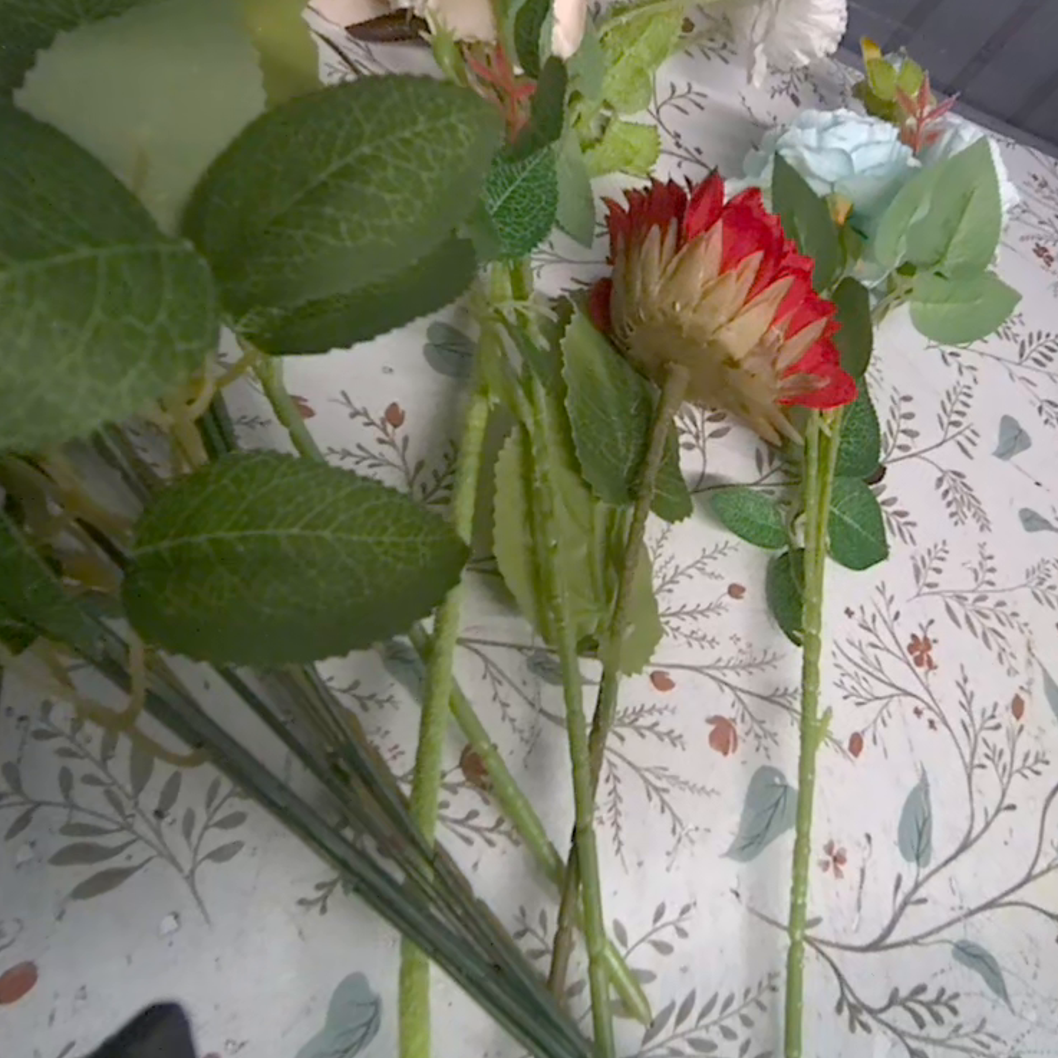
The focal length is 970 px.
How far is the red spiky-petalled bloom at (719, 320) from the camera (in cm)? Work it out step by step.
Real size: about 8.6 cm
Edge pixels: (645, 188), (784, 436)
Size in the image = sqrt((784 - 645)^2 + (436 - 188)^2) = 284 px
Depth = focal length * real size / size in the image = 970 * 8.6 / 284 = 29.4 cm
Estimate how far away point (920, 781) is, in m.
0.327
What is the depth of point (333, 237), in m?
0.132
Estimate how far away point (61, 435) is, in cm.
10.1
